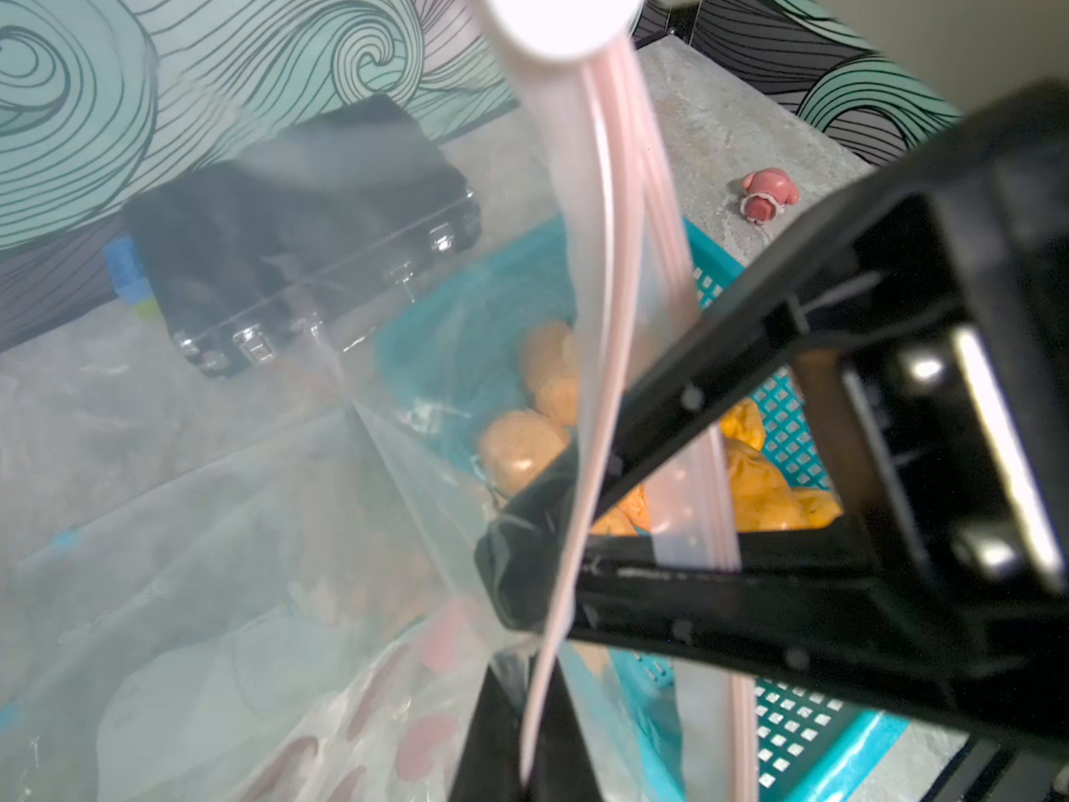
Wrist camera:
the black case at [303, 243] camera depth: 45.3 cm
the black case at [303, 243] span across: 29.6 cm
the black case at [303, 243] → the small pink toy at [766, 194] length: 48.7 cm
